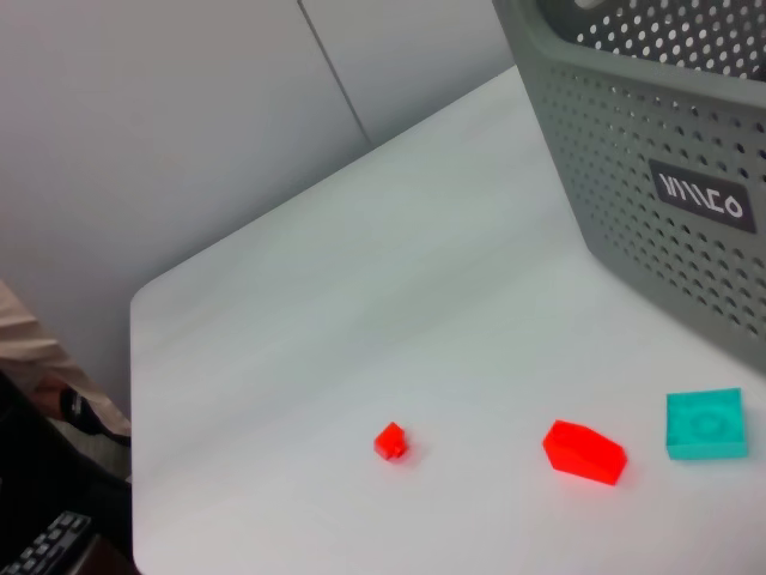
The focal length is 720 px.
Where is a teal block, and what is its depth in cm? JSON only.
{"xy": [703, 424], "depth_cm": 31.5}
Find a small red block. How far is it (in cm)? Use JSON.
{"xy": [390, 440], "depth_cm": 38.9}
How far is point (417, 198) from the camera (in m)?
0.622
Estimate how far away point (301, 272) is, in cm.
61.2
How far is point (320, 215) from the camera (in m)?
0.686
